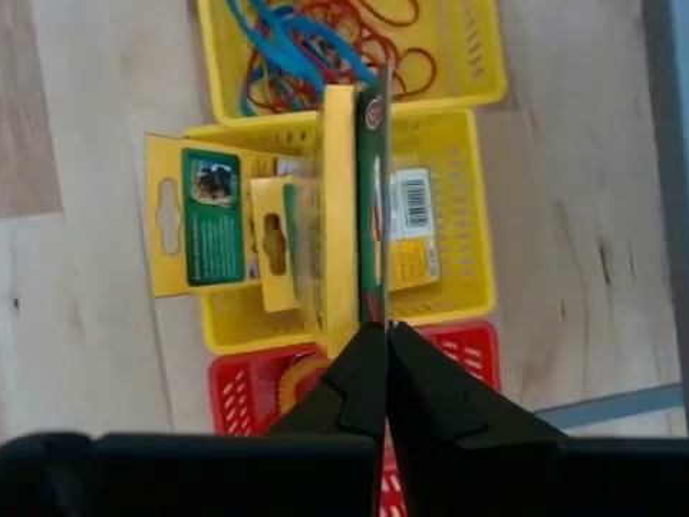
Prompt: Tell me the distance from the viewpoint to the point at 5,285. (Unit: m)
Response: 0.267 meters

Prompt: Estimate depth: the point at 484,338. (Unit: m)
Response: 0.257 meters

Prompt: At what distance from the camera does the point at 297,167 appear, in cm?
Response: 26.4 centimeters

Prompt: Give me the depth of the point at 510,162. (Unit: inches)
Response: 12.4 inches

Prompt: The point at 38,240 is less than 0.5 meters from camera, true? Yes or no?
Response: yes

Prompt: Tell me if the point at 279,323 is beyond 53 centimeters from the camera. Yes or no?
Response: no

